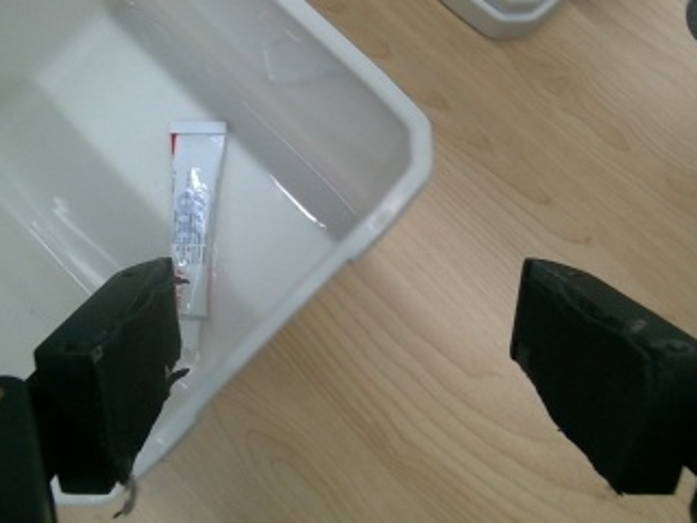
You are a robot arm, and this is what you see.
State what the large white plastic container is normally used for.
Holding or storing items
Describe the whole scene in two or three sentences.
A white plastic bin sits on a light wood-grain surface, with a white tube that has printed markings lying inside it. Two dark, worn gripper jaws are spread apart in the foreground. Part of another pale object is visible at the top edge.
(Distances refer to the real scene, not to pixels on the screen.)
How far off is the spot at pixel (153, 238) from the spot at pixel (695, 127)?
That's roughly 33.4 cm.
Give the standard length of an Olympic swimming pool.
50 metres
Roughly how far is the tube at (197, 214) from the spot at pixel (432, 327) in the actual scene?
About 15.4 cm, straight-line.
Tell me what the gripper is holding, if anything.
Nothing; its jaws are open
